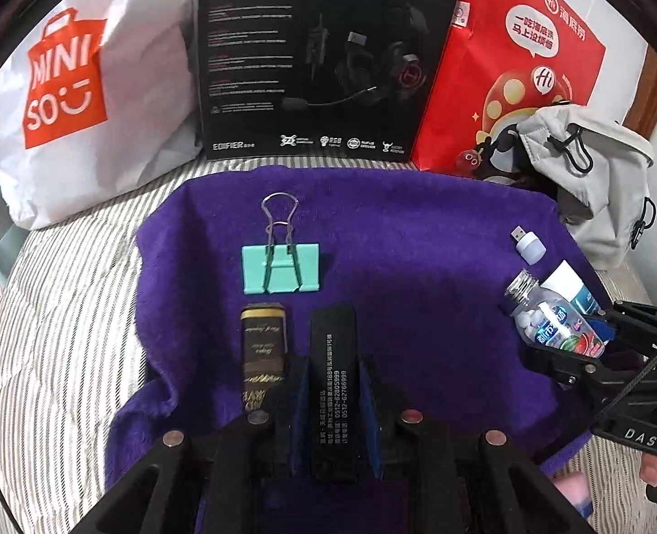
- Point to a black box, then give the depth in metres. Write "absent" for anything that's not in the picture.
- (333,363), 0.113 m
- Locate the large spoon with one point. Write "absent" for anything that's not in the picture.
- absent
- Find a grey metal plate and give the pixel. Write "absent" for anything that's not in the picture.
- absent
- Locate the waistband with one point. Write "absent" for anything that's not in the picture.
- absent
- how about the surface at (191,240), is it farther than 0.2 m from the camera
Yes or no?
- no
